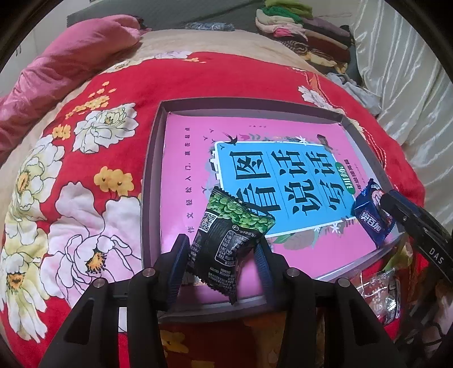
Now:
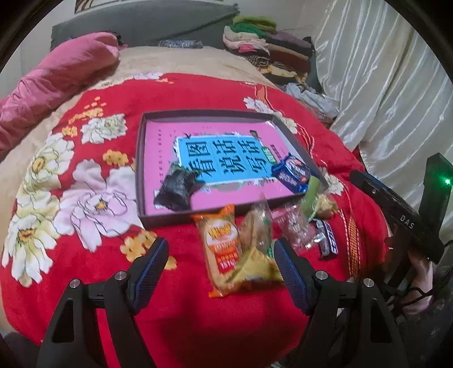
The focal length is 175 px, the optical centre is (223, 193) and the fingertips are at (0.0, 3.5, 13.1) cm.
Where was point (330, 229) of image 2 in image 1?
[400, 289]
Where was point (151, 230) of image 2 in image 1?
[175, 331]
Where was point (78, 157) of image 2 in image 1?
[63, 177]
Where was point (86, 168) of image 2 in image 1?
[73, 195]
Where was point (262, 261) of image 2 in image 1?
out of view
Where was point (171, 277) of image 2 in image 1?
out of view
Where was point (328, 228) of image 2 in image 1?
[398, 289]
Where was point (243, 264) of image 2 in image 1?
out of view
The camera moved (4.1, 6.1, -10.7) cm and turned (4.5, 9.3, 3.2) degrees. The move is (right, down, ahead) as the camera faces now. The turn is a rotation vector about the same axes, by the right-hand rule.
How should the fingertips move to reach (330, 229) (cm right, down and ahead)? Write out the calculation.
Same point in image 1: (400, 289)
Lens distortion: too large to triangulate
Estimated depth ≈ 24.1 cm
Right of the camera ≈ 17.5 cm
Down from the camera ≈ 5.8 cm
Offset = (right, down, depth) − fingertips = (17.5, 5.8, 24.1) − (0.0, 3.5, 13.1) = (17.5, 2.3, 11.0) cm
Would the fingertips close on that exact spot? no
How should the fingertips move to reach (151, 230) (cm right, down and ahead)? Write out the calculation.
Same point in image 1: (175, 331)
Lens distortion: too large to triangulate
Estimated depth ≈ 18.6 cm
Right of the camera ≈ -8.2 cm
Down from the camera ≈ 4.2 cm
Offset = (right, down, depth) − fingertips = (-8.2, 4.2, 18.6) − (0.0, 3.5, 13.1) = (-8.2, 0.7, 5.5) cm
Would the fingertips close on that exact spot? no
